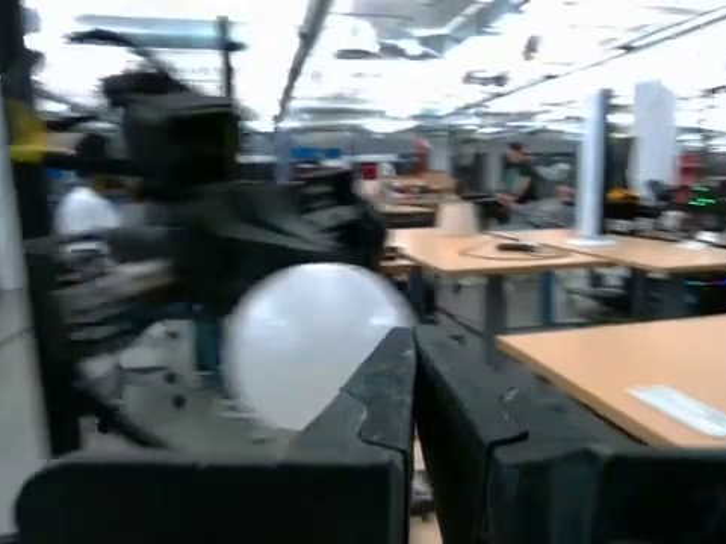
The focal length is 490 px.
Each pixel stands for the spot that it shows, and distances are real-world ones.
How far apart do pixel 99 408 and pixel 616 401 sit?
2.596ft

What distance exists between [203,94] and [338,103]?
15.839ft

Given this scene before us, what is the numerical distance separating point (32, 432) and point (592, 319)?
3.477m

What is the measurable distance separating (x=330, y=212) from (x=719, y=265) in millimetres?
2496

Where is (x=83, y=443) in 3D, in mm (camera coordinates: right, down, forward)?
(-316, 194, 550)

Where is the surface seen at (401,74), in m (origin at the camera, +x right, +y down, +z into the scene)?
(0.386, -1.983, 4.879)

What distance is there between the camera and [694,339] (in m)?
1.128

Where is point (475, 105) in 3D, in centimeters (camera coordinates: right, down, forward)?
(117.3, -174.5, 507.8)

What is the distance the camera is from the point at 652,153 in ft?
12.370

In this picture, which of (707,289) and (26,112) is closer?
(26,112)

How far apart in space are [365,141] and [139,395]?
132.38 inches

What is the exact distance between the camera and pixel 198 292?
24.5 cm

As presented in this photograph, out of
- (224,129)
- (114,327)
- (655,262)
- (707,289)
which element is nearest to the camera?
(114,327)

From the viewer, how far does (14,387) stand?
266.0cm

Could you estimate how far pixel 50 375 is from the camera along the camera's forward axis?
20.49 inches

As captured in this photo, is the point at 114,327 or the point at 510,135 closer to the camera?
the point at 114,327

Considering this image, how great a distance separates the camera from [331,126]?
487.2 cm

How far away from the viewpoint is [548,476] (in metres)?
0.045

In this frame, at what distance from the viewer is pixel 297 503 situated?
34 mm

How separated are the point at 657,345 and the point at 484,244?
4.813 ft

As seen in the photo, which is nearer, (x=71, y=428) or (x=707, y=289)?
(x=71, y=428)

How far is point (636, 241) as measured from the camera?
282.0 cm

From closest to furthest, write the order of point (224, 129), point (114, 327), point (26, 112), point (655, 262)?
point (114, 327) → point (224, 129) → point (26, 112) → point (655, 262)

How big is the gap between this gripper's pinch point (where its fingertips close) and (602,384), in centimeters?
92.4

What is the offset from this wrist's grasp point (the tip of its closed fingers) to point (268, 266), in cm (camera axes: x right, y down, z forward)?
(-5.6, -2.0, 12.7)

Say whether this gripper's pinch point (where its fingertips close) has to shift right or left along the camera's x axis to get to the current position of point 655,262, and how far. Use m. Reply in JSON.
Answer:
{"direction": "right", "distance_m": 1.345}

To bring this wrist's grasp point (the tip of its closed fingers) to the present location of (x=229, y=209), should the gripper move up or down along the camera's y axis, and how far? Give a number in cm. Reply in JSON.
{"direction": "up", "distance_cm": 4.9}
